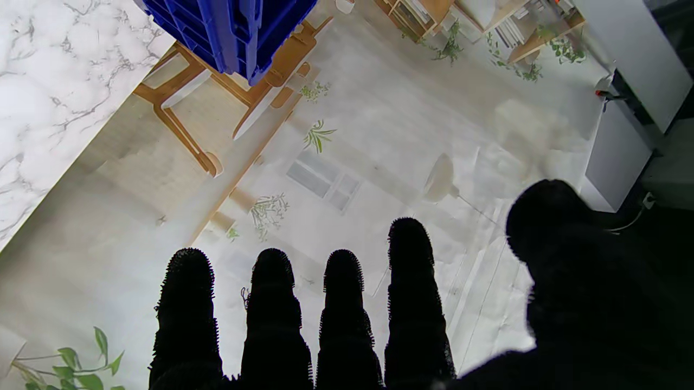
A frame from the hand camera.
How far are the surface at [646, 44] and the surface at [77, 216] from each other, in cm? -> 236 cm.
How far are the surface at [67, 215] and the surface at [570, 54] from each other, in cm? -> 148 cm.
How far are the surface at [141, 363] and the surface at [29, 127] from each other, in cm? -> 35 cm.
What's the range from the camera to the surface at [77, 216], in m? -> 0.43 m.
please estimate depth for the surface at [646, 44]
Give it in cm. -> 148 cm.
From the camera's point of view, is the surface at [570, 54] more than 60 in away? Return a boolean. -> False
